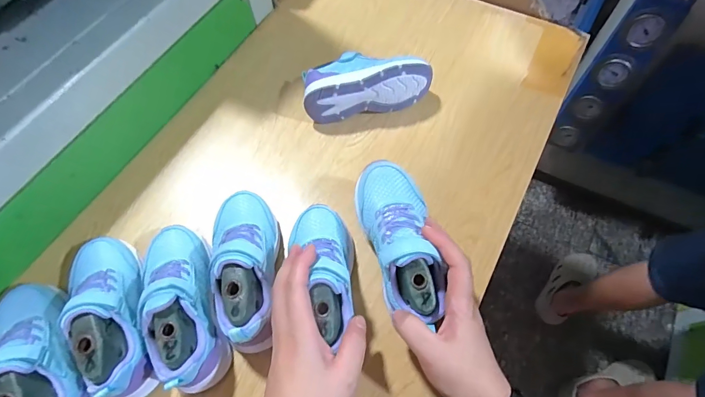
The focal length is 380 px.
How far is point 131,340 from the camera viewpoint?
346mm

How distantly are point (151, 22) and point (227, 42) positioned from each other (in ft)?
0.447

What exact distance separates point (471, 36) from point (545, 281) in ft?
2.857

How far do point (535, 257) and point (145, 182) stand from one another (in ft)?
3.727

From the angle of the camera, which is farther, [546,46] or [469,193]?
[546,46]

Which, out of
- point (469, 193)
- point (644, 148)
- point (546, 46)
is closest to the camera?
point (469, 193)

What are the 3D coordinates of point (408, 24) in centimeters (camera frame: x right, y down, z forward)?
(8.9, -27.6, 60.0)

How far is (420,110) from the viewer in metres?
0.522

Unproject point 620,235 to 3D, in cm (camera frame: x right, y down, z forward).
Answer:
(87.3, 12.0, 123.4)

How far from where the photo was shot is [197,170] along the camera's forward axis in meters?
0.486

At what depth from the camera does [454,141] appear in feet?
1.647

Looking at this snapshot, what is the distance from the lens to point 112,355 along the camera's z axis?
1.073 feet

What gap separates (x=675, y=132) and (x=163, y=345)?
1.217m

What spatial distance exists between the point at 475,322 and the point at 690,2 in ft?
2.657

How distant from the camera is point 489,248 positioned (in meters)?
0.433

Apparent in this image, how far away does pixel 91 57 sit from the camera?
41.4 centimetres

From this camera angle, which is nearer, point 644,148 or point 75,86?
point 75,86

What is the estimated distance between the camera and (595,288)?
0.886 metres

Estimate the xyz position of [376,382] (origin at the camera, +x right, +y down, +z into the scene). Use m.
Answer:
(0.024, 0.181, 0.370)

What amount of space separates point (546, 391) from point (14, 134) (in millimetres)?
1247

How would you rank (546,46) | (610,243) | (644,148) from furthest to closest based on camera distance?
(610,243) → (644,148) → (546,46)

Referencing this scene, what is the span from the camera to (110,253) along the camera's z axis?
15.82 inches

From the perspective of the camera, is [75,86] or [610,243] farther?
[610,243]
